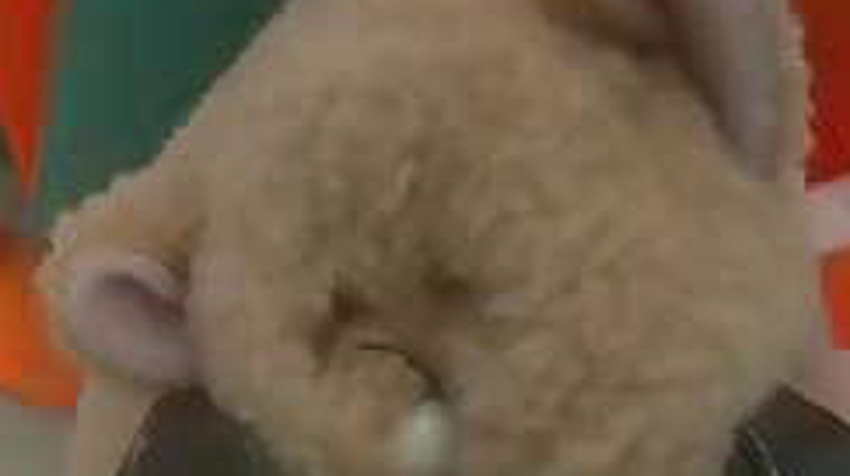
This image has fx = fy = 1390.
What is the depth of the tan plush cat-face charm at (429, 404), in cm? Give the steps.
True size ≈ 4.0 cm
Edge pixels: (70, 345), (729, 454)
Size in the image = √((729 - 70)² + (454 - 345)²) = 668 px
Depth = focal length × true size / size in the image = 1390 × 4.0 / 668 = 8.3 cm
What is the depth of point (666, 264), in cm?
7.5
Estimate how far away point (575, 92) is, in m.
0.077
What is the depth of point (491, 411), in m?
0.074
